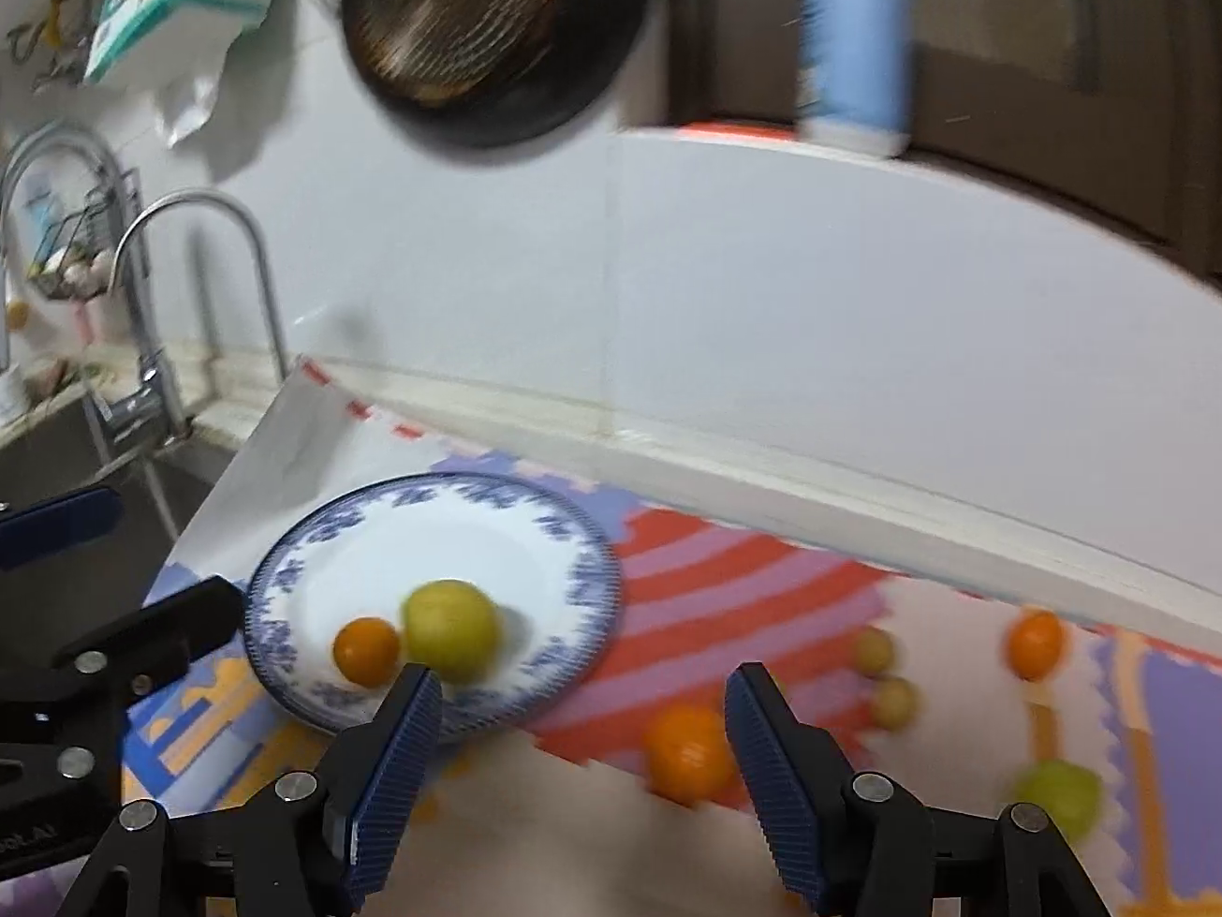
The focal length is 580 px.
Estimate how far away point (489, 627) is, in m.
0.263
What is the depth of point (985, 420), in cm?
27.2
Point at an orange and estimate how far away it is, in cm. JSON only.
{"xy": [692, 763], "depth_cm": 21.1}
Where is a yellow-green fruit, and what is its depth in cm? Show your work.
Location: (452, 632)
Edges: (447, 580), (456, 684)
Size in the image = sqrt((456 - 447)**2 + (684 - 580)**2) = 104 px
Actual size ~ 4.9 cm
Distance from the camera = focal length * actual size / size in the image = 580 * 4.9 / 104 = 27.3 cm
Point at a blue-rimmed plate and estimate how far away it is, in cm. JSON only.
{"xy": [505, 535], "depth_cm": 36.5}
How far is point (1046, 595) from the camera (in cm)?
28.5
